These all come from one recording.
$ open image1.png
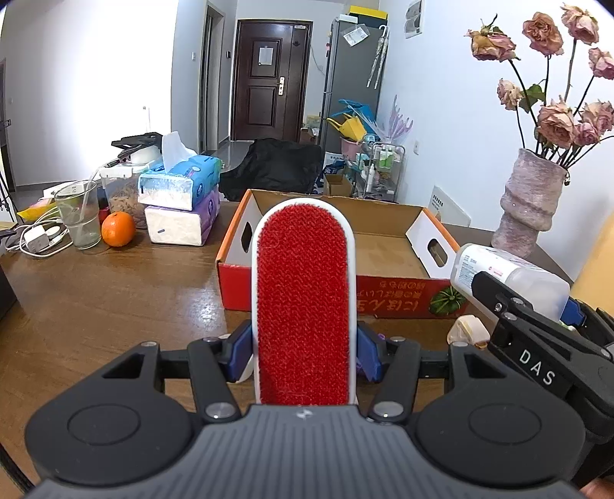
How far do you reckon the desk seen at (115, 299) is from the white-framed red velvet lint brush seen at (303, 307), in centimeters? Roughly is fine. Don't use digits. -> Thirty-two centimetres
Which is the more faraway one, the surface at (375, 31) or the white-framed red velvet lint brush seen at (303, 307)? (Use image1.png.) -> The surface at (375, 31)
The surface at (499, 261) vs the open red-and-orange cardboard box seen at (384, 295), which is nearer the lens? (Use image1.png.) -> The surface at (499, 261)
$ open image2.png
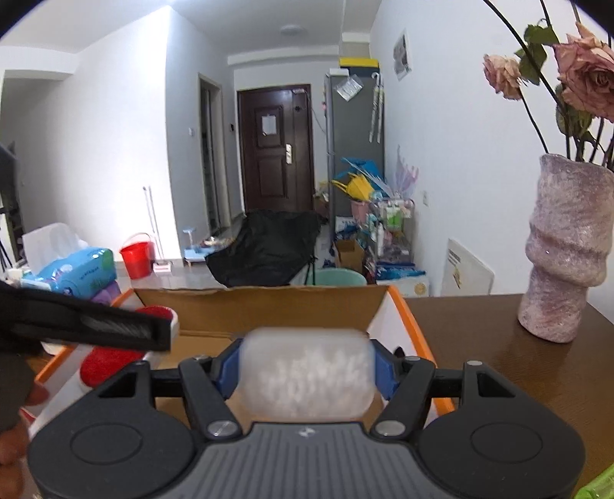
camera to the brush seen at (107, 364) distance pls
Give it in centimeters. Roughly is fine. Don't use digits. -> Sixteen centimetres
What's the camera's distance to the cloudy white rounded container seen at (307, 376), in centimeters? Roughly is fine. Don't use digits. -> Eleven centimetres
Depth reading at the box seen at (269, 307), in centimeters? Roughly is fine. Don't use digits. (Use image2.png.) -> Thirty-two centimetres
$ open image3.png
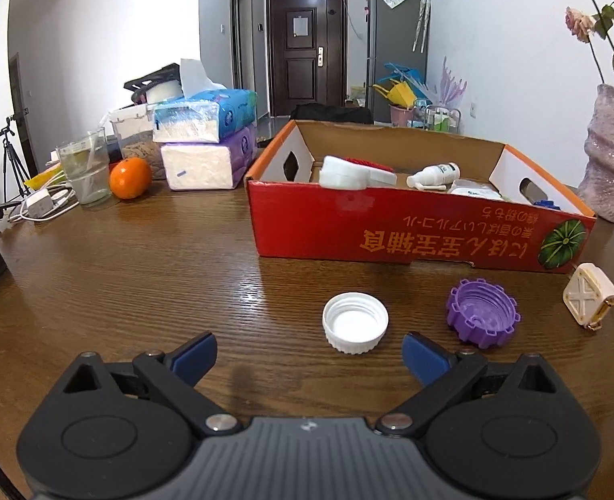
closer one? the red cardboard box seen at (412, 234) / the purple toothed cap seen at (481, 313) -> The purple toothed cap
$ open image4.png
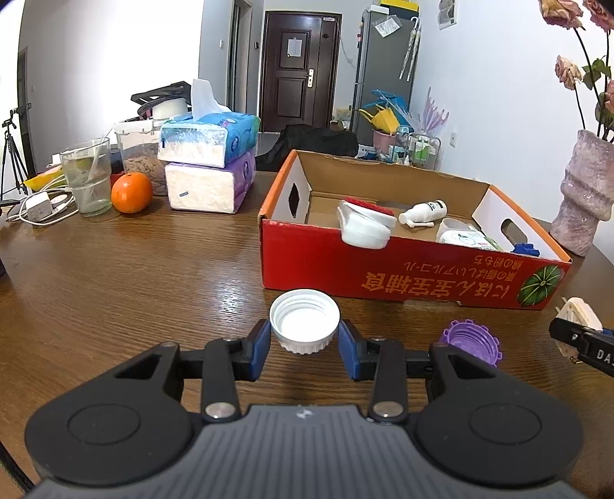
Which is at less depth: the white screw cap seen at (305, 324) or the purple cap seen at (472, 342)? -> The white screw cap
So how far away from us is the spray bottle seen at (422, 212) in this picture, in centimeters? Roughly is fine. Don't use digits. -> Thirty-seven centimetres
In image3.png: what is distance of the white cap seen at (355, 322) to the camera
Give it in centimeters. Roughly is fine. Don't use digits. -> Eighteen centimetres
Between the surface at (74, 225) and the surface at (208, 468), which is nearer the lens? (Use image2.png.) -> The surface at (208, 468)
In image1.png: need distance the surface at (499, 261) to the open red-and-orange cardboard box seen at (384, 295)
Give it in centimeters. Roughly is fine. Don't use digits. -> Seventeen centimetres
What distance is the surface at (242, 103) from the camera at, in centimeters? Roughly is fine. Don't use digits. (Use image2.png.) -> Three hundred eighty centimetres
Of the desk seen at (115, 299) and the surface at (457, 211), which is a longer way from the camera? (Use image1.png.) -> The surface at (457, 211)
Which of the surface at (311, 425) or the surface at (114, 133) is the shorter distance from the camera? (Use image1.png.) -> The surface at (311, 425)
